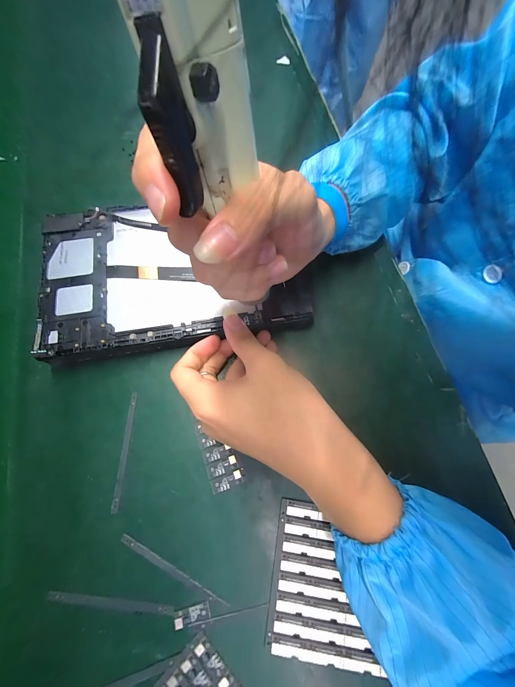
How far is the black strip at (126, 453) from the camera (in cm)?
21.5
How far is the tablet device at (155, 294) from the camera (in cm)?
23.9
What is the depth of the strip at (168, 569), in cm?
19.0
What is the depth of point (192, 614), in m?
0.180
